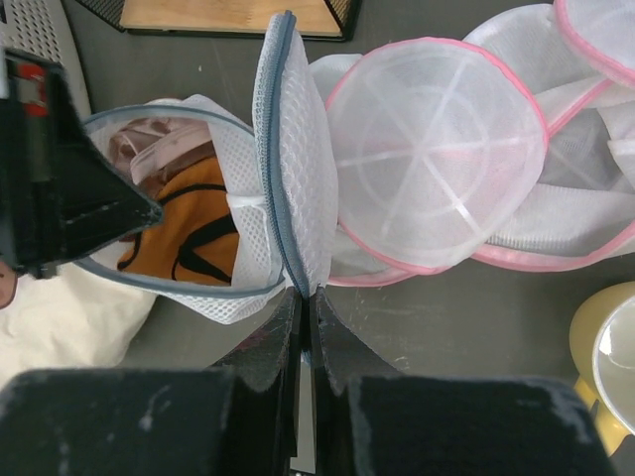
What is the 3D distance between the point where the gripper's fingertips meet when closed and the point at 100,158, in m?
0.143

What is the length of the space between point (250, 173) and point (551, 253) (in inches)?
8.34

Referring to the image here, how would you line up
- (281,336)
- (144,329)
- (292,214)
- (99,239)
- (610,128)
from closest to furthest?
(281,336) < (292,214) < (99,239) < (610,128) < (144,329)

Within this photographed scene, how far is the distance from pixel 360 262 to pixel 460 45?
0.176 metres

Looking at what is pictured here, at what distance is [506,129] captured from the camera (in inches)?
9.92

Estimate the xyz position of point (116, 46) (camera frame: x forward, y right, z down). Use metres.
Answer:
(0.472, -0.247, -0.240)

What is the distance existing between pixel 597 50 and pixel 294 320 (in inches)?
9.31

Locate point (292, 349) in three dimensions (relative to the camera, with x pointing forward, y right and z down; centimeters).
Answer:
(8.7, -0.6, 2.4)

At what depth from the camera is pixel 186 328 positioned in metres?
0.406

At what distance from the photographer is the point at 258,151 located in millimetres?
123

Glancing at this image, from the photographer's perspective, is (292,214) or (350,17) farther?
(350,17)

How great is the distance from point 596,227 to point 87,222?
30.9cm

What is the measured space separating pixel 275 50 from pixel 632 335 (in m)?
0.268

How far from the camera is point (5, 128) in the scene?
15.4cm

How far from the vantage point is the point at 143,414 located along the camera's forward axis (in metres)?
0.031

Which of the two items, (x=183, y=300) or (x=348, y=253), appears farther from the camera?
(x=348, y=253)

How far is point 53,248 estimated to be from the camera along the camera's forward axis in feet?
0.620

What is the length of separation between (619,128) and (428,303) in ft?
0.573

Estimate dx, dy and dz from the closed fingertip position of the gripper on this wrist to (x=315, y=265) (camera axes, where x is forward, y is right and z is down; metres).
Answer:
(-0.019, 0.003, -0.012)

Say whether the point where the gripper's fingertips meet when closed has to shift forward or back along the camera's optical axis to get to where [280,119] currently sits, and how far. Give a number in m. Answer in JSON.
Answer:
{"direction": "back", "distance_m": 0.026}

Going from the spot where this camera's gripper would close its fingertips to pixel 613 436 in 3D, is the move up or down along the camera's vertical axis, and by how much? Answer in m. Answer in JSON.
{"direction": "down", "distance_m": 0.076}

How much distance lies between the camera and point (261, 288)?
26.4 centimetres

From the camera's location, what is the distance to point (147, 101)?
447 millimetres

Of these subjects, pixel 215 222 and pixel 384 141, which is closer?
pixel 384 141

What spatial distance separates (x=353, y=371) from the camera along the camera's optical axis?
0.239 feet

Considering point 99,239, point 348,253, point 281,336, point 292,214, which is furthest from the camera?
point 348,253

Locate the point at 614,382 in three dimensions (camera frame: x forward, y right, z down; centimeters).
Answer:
(23.1, 17.8, 8.5)
